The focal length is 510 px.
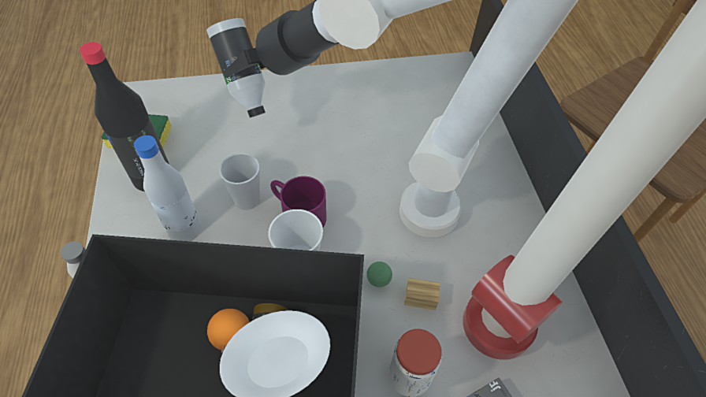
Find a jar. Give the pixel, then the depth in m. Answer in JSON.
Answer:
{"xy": [414, 362], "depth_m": 0.666}

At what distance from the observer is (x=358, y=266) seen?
2.360ft

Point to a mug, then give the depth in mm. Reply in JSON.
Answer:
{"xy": [302, 196], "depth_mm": 939}

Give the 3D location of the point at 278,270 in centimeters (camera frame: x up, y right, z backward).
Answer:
(-10.6, -11.0, -74.8)

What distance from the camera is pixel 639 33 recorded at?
2460 mm

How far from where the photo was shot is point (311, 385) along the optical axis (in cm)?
75.7

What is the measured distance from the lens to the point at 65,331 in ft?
2.134

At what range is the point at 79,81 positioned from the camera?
85.60 inches

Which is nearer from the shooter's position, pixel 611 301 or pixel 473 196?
pixel 611 301

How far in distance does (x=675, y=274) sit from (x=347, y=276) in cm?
145.2

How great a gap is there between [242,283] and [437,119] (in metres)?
0.404

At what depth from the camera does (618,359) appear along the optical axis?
0.779m

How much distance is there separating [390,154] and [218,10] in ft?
6.024

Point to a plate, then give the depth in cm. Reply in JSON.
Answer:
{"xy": [275, 355], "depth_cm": 69.9}

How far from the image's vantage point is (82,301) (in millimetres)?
686

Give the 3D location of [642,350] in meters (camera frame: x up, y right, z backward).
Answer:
(-0.215, 0.411, -0.720)

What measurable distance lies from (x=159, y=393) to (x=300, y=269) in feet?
0.908

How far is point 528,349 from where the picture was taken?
80.0 cm

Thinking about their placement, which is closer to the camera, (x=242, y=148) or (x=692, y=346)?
(x=692, y=346)

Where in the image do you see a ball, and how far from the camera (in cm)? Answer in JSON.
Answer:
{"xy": [379, 274], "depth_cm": 82.5}

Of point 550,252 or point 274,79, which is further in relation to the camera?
point 274,79
